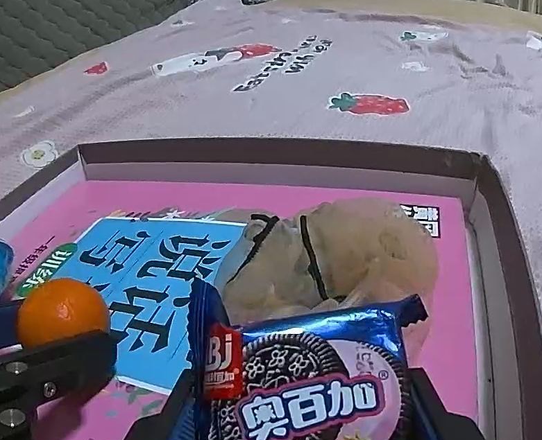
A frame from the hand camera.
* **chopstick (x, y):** not in this picture
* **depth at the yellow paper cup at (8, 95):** no yellow paper cup in view
* **the cookie packet at (311, 408) camera distance:** 96 millimetres
* **box (x, y):** (512, 283)
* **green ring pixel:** green ring not visible
